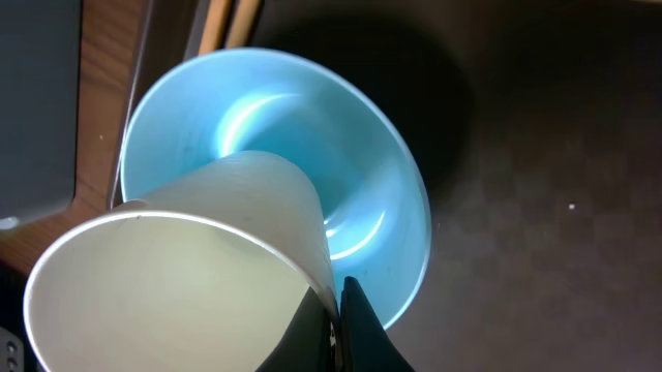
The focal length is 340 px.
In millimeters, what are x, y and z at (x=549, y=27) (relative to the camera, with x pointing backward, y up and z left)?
(-116, 55, -78)

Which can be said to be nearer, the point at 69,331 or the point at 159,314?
the point at 69,331

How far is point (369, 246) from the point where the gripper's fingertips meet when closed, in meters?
0.066

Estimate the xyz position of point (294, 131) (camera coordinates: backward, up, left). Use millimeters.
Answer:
(-150, 24, 15)

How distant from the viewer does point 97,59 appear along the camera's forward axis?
0.172m

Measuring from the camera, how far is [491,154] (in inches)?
5.33

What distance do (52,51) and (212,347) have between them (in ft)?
0.528

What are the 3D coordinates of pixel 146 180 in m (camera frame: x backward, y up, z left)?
(-0.134, 0.002, 0.073)

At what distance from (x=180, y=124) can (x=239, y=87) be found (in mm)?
27

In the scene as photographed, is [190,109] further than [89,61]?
No

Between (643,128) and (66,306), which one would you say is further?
(643,128)

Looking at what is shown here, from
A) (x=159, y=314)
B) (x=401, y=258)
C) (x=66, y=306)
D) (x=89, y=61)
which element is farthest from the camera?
(x=89, y=61)

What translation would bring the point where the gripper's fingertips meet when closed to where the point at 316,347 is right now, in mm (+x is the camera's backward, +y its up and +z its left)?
(35, 6, 2)

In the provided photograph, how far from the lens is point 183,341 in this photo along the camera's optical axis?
0.116 metres

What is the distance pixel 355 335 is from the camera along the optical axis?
0.063 metres

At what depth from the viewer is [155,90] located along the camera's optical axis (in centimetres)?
11.0

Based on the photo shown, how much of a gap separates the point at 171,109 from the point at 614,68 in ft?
0.516

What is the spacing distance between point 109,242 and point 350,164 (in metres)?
0.094

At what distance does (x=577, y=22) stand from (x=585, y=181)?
0.192 feet

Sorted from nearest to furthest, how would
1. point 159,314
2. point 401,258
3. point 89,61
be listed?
point 159,314
point 401,258
point 89,61

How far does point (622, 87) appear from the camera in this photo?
116 mm

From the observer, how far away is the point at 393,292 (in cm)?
13.4

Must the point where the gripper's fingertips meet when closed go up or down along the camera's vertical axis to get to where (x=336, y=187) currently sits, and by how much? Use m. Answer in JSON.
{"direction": "up", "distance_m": 0.033}

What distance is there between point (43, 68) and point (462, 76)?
7.67 inches

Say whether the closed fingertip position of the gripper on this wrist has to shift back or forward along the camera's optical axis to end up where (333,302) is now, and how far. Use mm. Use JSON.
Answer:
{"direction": "back", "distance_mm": 17}

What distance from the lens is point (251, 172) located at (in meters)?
0.116

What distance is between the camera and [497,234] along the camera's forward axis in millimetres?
146
